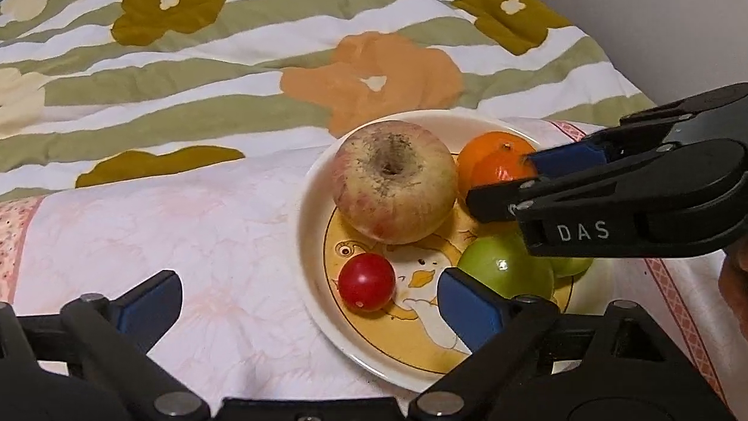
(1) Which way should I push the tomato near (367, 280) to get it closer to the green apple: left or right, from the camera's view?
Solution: right
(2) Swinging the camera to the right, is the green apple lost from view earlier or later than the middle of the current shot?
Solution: later
